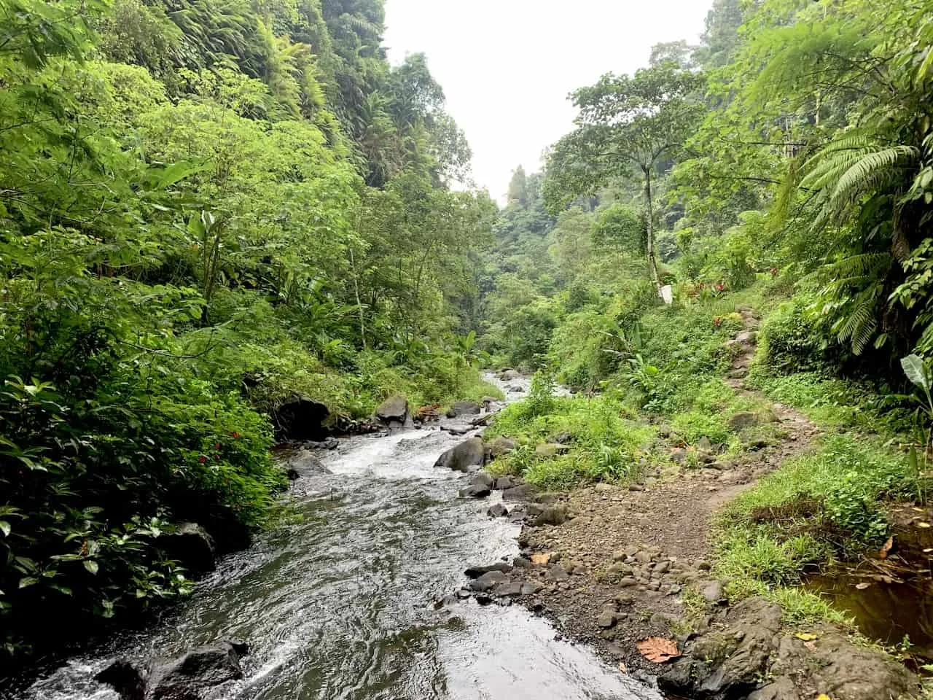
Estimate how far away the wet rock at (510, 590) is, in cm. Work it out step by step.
Endpoints: (494, 590), (521, 588)
Actual size ≈ 25.5 cm
Size in pixels = sqrt((521 - 494)^2 + (590 - 588)^2) = 27 px
Focal length ≈ 480 px
Depth = focal length * actual size / size in pixels = 480 * 25.5 / 27 = 453.3 cm
